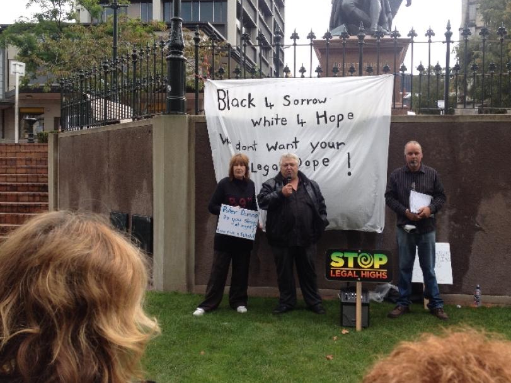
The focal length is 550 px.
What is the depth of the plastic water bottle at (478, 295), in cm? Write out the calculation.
Edges: (478, 284), (477, 306)
True span ≈ 26.7 cm
Span in pixels = √((478 - 477)² + (306 - 284)²) = 22 px
Distance from the camera = focal length × true span / span in pixels = 550 × 26.7 / 22 = 667.5 cm
